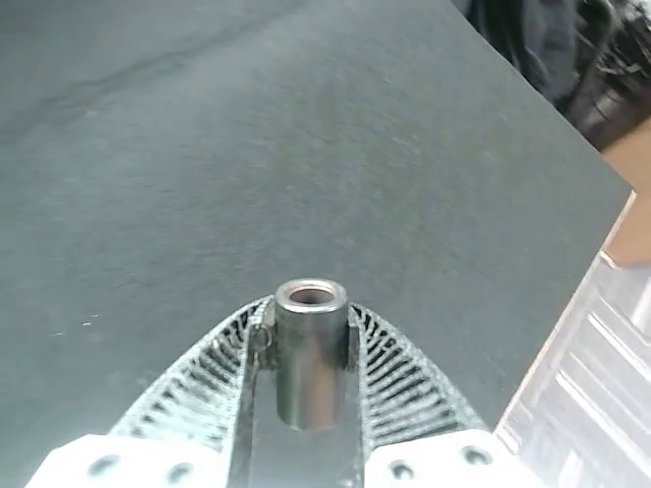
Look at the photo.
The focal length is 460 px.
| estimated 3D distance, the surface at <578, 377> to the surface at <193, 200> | 126.8 centimetres |
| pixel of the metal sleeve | <307, 356> |
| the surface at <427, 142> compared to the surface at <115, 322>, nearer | the surface at <115, 322> |
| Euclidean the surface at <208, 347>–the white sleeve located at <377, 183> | not visible |
